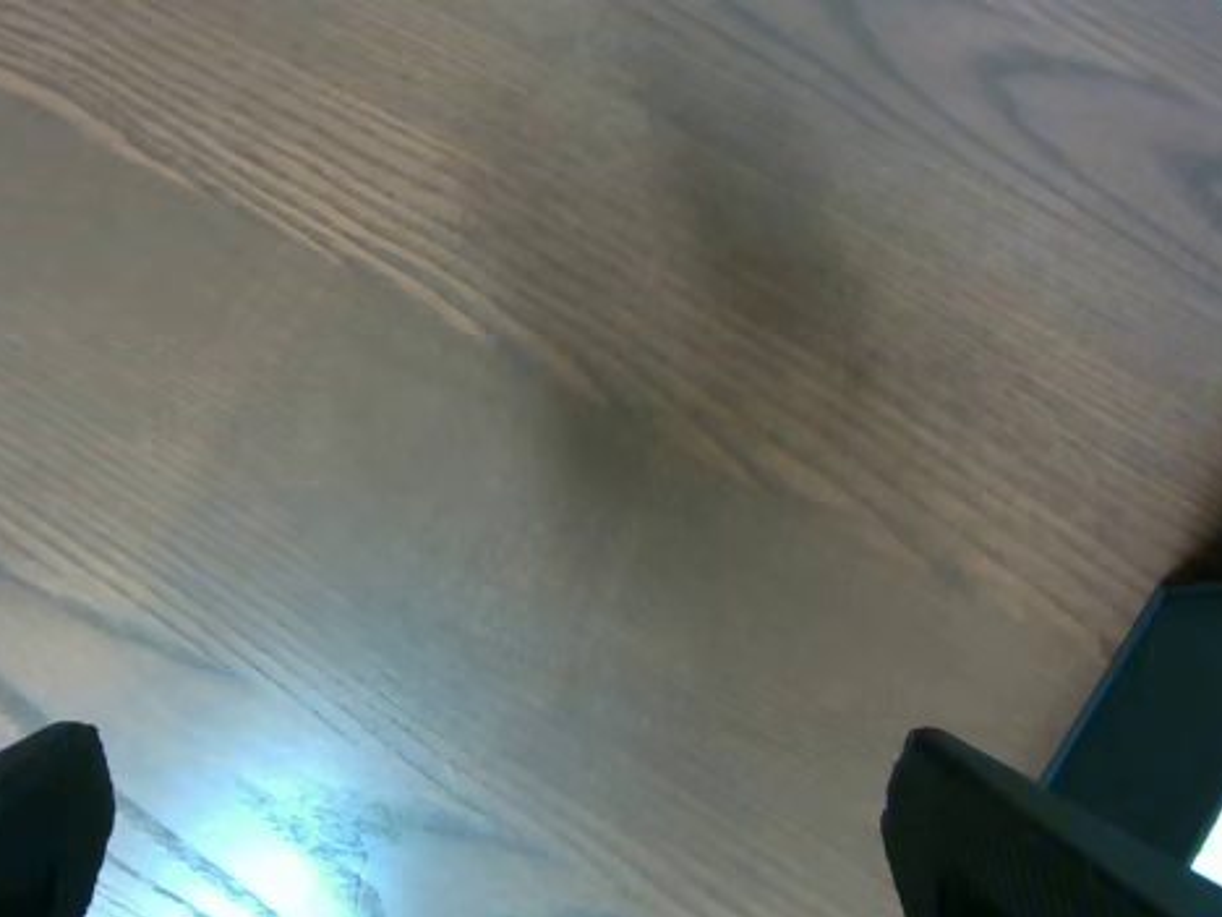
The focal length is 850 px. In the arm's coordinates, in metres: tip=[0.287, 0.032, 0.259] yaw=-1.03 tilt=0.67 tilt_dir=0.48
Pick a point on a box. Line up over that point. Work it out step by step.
Box: at (1218, 706)
Where the gripper would land: (455, 685)
Error right in the picture ≈ 0.278 m
Error up in the picture ≈ -0.004 m
Picture right, in the arm's axes = (cos(yaw), sin(yaw)) = (cos(-1.03), sin(-1.03)) = (0.515, -0.857)
Picture up, in the arm's axes = (-sin(yaw), cos(yaw)) = (0.857, 0.515)
Move = error right × picture right + error up × picture up = 0.278 × (0.515, -0.857) + (-0.004) × (0.857, 0.515) = (0.140, -0.240) m
Target = tip + move = (0.287, 0.032) + (0.140, -0.240) = (0.427, -0.208) m
Length of the move = √(0.140² + (-0.240)²) = 0.278 m
Already lined up (within 0.02 m)? 0.278 ≥ 0.02, so no
